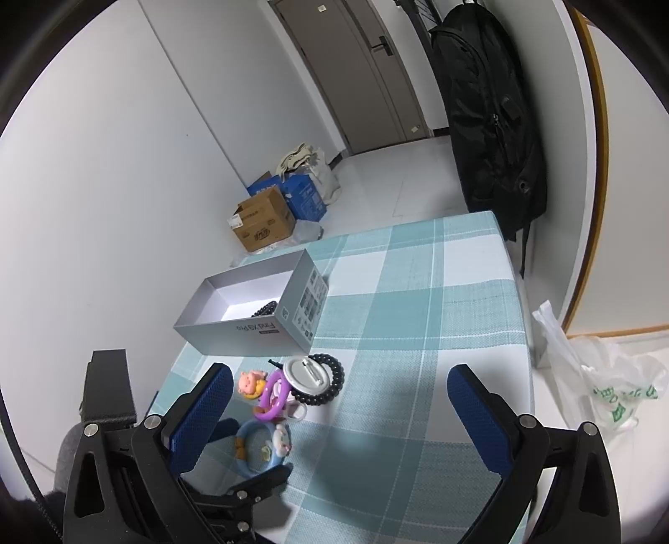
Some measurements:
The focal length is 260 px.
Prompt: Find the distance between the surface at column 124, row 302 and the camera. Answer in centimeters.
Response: 73

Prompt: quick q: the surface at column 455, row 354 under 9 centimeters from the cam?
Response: Nope.

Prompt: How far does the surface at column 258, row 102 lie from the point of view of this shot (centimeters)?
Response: 136

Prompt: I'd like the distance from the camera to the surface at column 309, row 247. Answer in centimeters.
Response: 41

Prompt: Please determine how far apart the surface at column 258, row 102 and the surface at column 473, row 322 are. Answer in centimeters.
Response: 189

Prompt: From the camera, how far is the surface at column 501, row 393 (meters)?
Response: 0.14

